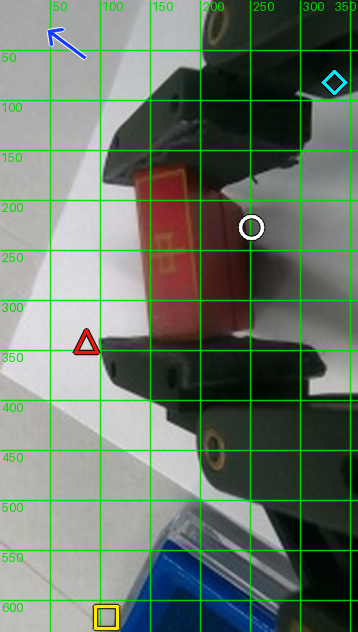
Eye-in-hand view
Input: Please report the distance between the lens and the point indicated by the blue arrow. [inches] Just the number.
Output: 5.6
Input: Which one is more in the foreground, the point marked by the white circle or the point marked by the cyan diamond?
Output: point marked by the cyan diamond
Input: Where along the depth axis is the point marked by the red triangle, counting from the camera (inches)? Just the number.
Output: 5.6
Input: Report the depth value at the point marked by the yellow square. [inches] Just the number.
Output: 5.7
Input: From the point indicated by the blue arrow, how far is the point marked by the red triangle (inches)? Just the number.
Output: 3.7
